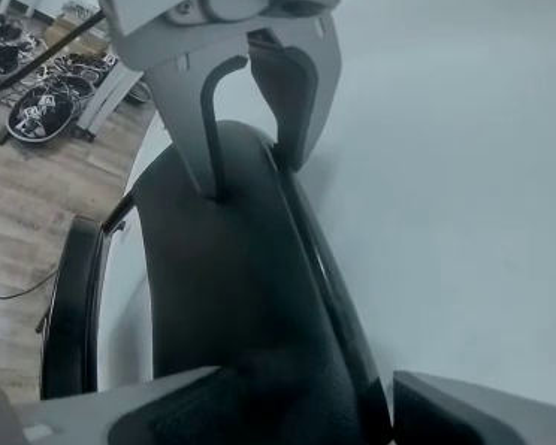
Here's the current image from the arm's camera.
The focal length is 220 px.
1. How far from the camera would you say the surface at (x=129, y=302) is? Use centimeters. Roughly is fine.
45
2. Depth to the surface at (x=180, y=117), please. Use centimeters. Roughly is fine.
11
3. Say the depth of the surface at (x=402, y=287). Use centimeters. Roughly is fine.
12
